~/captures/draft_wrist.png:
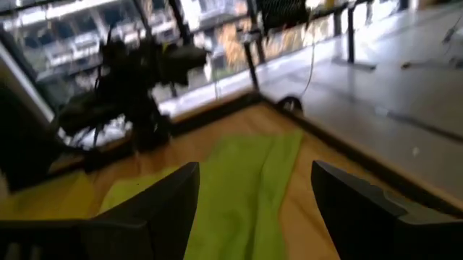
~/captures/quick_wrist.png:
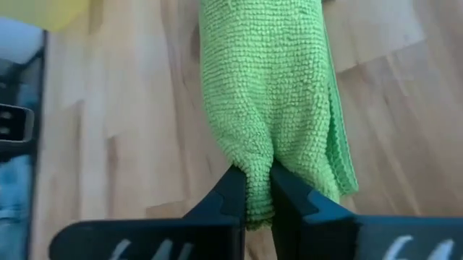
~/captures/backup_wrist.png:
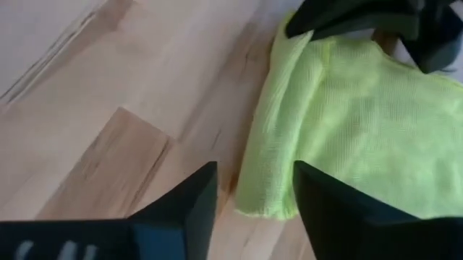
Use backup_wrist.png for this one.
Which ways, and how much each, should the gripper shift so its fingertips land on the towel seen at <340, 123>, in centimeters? right: 6.7 centimeters, then up: 0.0 centimeters, then forward: 6.8 centimeters
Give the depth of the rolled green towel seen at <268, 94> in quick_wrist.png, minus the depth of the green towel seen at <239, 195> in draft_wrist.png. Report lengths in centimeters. -34.9 centimeters
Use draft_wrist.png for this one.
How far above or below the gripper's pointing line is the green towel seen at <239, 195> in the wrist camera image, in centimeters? down: 21.5 centimeters
